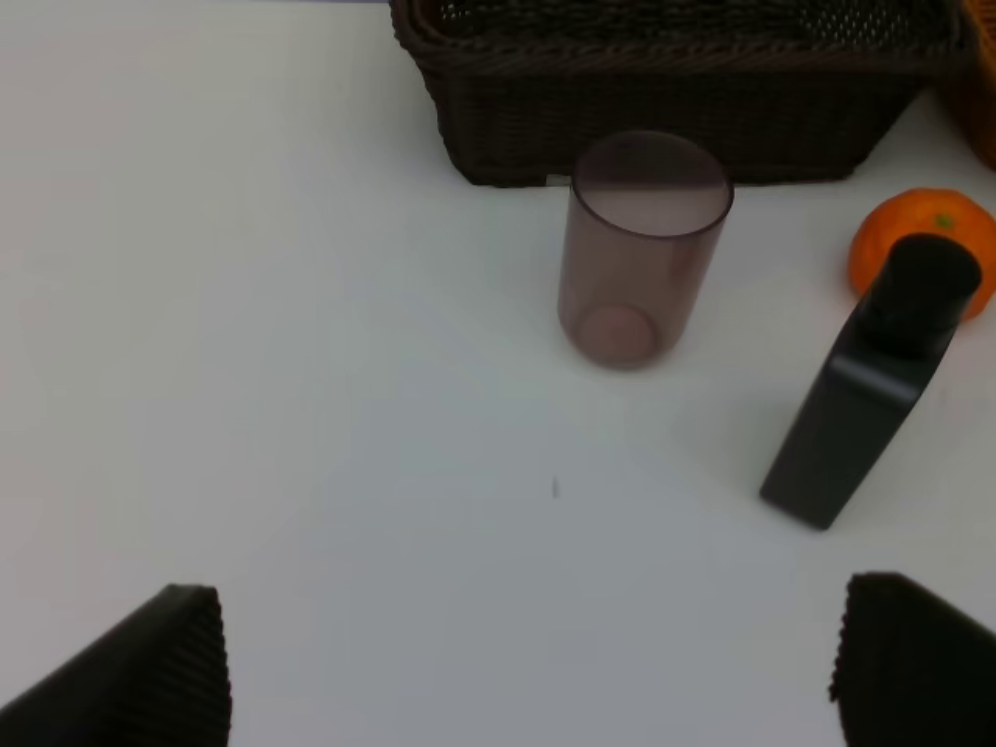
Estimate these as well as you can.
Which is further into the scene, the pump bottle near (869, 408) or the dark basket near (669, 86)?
The dark basket is the farther one.

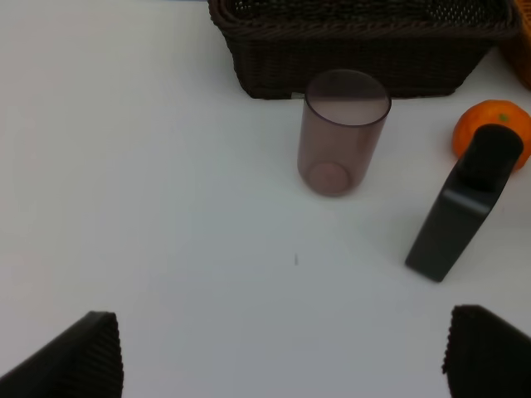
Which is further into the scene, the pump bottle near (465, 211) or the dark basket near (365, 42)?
The dark basket is the farther one.

